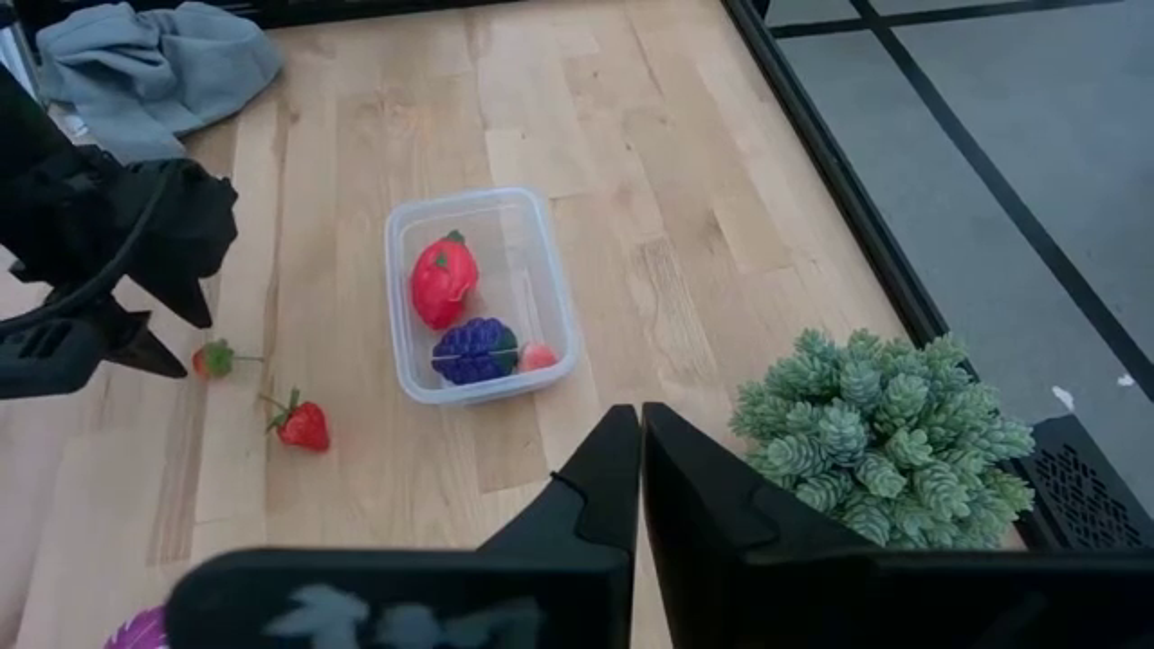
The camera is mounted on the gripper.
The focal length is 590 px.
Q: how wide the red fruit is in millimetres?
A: Edge to edge, the red fruit spans 46 millimetres.
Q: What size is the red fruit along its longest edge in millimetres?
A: Along its longest axis, the red fruit measures 71 millimetres.
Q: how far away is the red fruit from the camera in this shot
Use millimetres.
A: The red fruit sits 425 millimetres from the camera.
